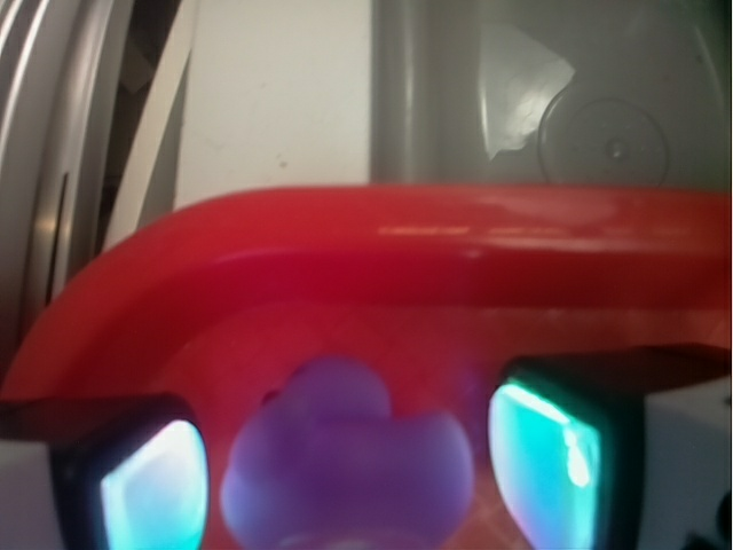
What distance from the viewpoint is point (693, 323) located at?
71 mm

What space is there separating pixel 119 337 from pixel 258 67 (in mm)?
63

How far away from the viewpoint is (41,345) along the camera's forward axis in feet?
0.203

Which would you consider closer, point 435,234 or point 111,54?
point 435,234

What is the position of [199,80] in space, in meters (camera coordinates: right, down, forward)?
(-0.034, -0.045, 0.083)

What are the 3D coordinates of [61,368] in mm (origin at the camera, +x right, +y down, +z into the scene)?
(-50, 15, 62)

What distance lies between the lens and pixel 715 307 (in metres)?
0.069

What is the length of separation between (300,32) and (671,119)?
0.450 feet

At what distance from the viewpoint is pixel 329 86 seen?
8.0 cm

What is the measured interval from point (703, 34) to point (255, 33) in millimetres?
180

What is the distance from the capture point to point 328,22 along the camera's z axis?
0.269ft

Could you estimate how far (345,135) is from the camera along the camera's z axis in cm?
8.0

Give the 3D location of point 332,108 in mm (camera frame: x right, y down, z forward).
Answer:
(-3, -37, 80)

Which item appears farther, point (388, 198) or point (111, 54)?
point (111, 54)

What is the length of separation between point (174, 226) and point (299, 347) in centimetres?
3.2

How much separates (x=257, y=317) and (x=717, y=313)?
0.095 metres

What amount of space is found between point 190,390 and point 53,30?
87mm

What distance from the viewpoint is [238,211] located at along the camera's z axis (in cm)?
6.3

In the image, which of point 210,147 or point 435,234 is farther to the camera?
point 210,147

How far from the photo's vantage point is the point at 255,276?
6.7 centimetres

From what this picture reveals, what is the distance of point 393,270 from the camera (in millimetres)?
66
